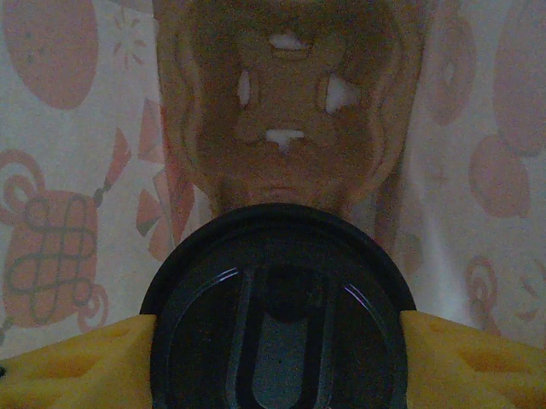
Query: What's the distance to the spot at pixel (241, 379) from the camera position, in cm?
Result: Approximately 8.3 cm
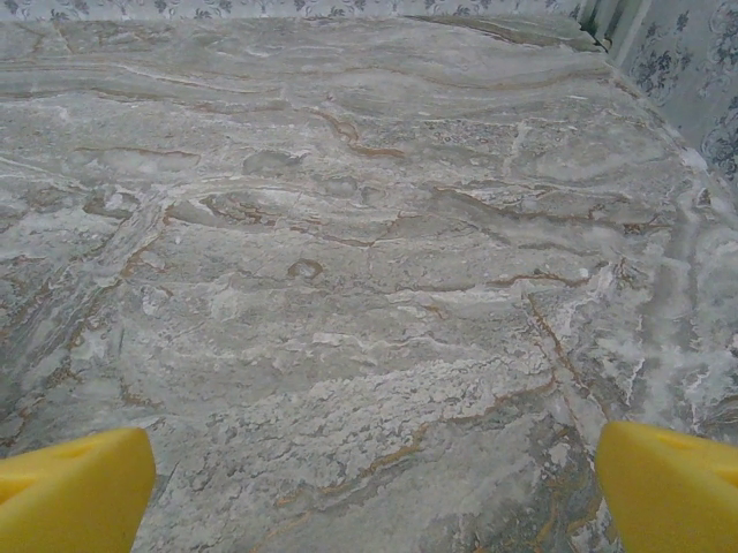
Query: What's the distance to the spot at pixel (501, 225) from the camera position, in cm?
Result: Approximately 21.9 cm
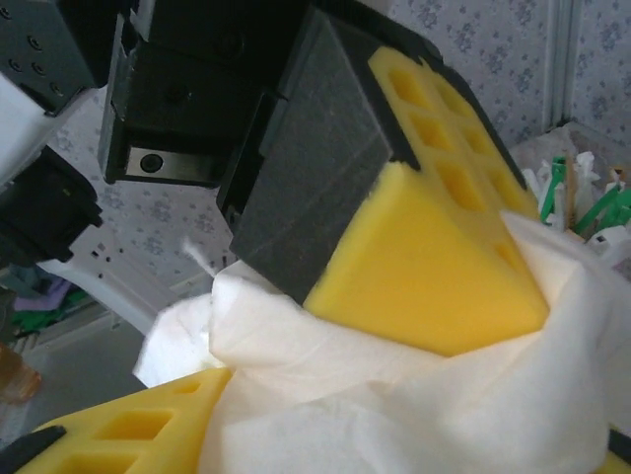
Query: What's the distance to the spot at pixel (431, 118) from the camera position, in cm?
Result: Approximately 7.5 cm
